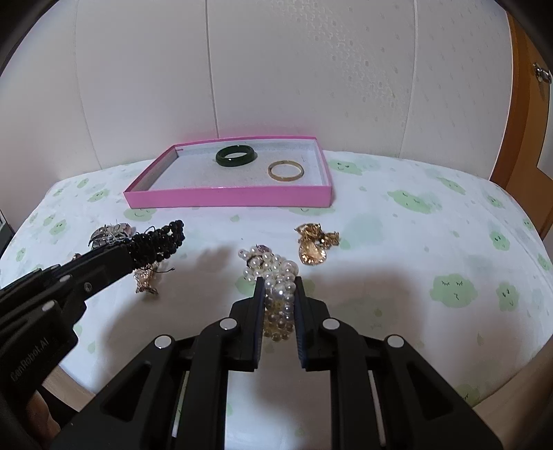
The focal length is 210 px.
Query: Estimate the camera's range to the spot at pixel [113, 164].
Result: Approx. 43.4 centimeters.
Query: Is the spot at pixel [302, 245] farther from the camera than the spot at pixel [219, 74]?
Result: No.
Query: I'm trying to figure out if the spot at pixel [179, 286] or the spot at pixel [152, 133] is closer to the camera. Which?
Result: The spot at pixel [179, 286].
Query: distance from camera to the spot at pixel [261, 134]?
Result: Approx. 39.0 centimeters.
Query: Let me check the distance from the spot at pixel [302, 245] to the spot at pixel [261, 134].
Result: Approx. 28.2 centimeters.
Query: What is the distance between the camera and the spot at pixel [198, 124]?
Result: Approx. 37.6 centimeters.
